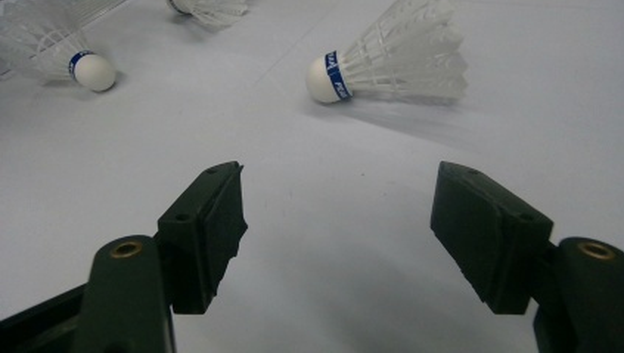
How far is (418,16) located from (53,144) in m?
0.24

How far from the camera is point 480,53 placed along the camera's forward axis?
19.3 cm

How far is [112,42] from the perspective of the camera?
0.979 feet

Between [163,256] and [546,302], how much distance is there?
7.7cm

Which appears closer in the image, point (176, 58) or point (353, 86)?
point (353, 86)

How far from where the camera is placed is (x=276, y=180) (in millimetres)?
159

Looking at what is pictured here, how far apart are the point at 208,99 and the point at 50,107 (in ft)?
0.45

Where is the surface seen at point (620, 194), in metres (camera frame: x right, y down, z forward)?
(0.121, 0.007, 0.125)

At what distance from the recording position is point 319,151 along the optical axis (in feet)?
0.55

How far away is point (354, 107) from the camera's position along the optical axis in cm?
18.2

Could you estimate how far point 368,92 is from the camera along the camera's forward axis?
0.618 feet

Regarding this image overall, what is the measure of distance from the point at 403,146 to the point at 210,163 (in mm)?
103

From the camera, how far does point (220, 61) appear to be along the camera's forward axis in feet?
0.79

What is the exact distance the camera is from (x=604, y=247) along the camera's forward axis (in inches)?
2.45

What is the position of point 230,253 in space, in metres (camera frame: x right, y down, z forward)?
(-0.022, 0.021, 0.089)

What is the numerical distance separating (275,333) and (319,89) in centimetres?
12.1

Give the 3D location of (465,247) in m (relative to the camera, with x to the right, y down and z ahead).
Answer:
(0.039, 0.018, 0.081)

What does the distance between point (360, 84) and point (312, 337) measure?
0.12 meters

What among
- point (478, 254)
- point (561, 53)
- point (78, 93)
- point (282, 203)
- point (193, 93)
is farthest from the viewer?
point (78, 93)

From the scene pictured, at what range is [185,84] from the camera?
0.754ft

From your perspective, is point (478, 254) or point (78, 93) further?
point (78, 93)

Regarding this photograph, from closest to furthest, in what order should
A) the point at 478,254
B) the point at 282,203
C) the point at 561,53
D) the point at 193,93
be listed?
1. the point at 478,254
2. the point at 282,203
3. the point at 561,53
4. the point at 193,93

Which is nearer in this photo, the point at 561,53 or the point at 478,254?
the point at 478,254
